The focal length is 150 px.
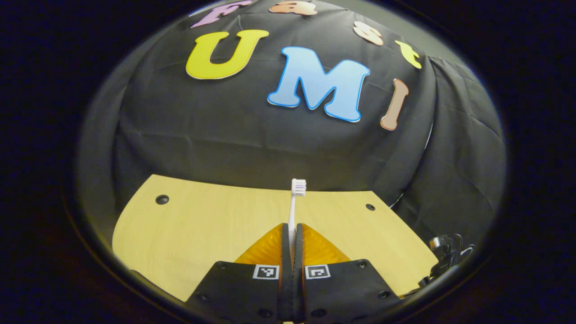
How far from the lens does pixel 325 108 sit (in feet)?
1.696

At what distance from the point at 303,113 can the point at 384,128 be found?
41.5 centimetres

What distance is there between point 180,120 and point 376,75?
0.902 m

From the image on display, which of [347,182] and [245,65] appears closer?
[245,65]

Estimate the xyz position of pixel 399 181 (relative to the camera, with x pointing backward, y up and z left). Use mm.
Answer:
(-758, -143, -770)

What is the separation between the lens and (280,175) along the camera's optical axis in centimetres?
63.3

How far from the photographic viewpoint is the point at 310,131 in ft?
1.830

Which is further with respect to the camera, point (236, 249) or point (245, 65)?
point (245, 65)

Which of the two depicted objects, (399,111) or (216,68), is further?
(399,111)

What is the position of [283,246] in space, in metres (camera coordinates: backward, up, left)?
(-0.096, -0.076, 0.003)

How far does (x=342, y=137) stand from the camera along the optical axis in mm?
580

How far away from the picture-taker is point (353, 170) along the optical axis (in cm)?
67.3

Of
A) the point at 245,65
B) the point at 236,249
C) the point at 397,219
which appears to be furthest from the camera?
the point at 397,219

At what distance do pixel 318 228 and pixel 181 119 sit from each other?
0.739 m

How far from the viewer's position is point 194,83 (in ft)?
1.288

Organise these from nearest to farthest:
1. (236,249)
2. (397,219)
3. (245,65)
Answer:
(236,249), (245,65), (397,219)

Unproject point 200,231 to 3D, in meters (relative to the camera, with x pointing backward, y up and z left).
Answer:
(-0.326, -0.233, 0.265)

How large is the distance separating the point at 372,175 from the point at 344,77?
59.5 cm

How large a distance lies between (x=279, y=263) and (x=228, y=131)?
0.550 m

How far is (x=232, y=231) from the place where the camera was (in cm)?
36.5

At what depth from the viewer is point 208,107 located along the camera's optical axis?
0.460 m

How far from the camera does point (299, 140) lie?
0.569m

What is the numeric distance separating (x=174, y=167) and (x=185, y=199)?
0.247 meters
